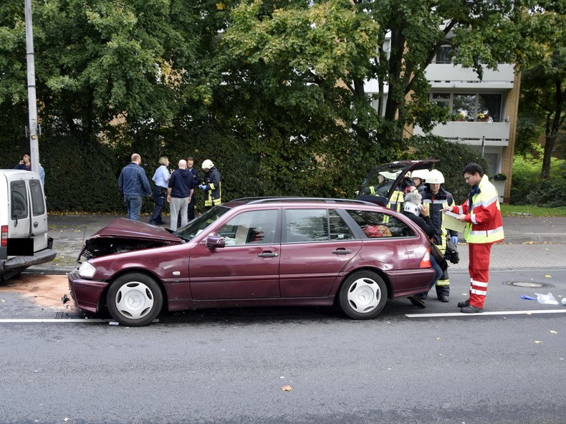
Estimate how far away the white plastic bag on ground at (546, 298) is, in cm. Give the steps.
Edge pixels: (536, 299), (556, 299)
True size ~ 28.7 cm
Size in pixels = 556 - 536 = 20 px
Focal length ~ 670 px
Depth = focal length * true size / size in pixels = 670 * 28.7 / 20 = 961.5 cm
